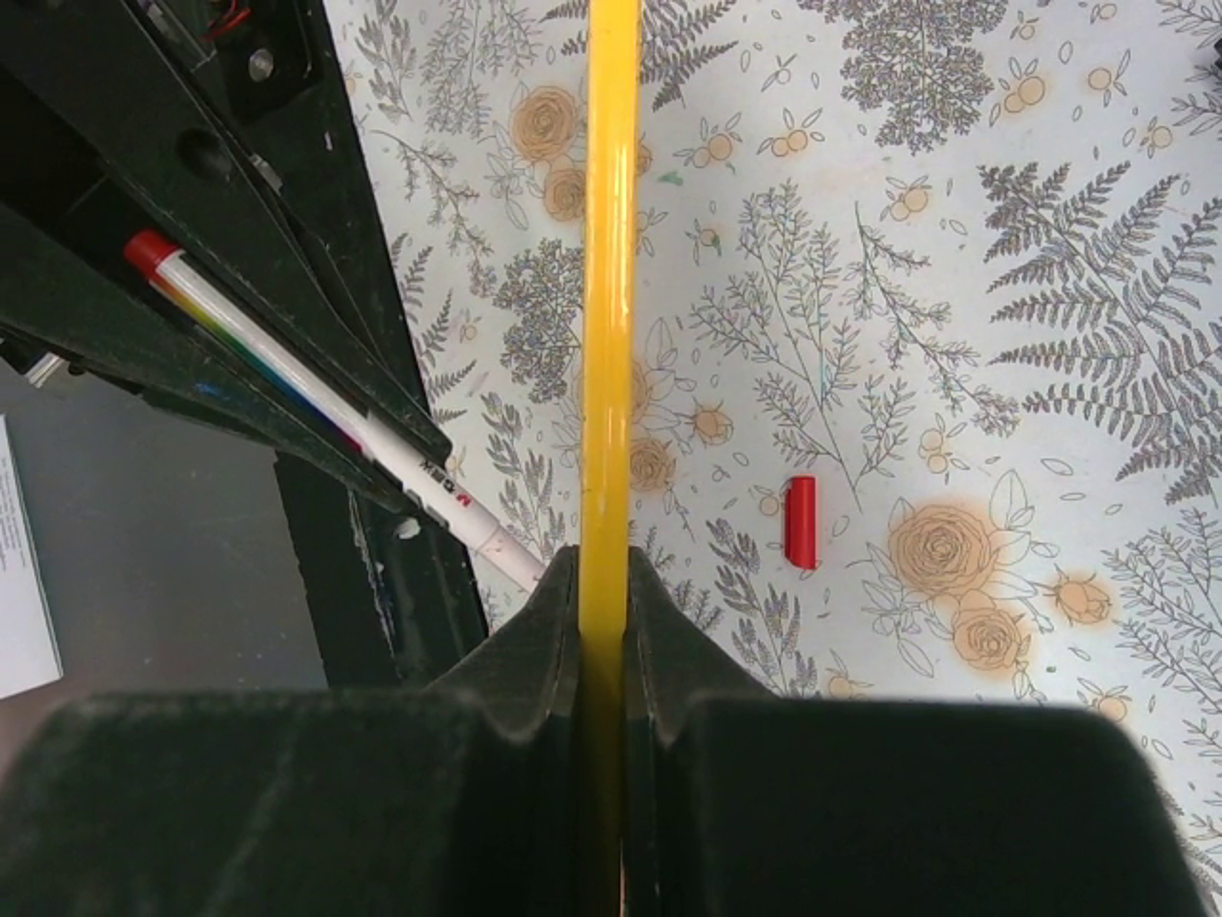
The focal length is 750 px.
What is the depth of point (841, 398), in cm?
33.9
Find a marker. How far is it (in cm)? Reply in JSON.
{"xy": [159, 258], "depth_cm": 15.6}
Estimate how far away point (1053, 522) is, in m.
0.308
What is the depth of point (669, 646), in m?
0.093
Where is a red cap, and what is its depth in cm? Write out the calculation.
Position in the image: (804, 491)
Endpoints: (800, 476), (800, 566)
Span in the image = 566 - 476 = 90 px
Real span: about 4.1 cm
Depth = focal length * real span / span in the image = 750 * 4.1 / 90 = 34.2 cm
